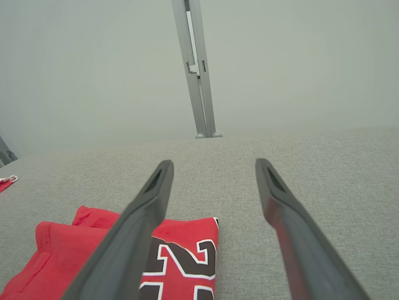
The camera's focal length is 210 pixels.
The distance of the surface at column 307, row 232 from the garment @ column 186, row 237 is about 16.9 cm.
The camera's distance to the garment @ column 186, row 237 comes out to 21.4 cm.
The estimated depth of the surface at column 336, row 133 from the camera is 41.9 cm.
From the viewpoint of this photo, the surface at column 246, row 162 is 36.6 cm away.
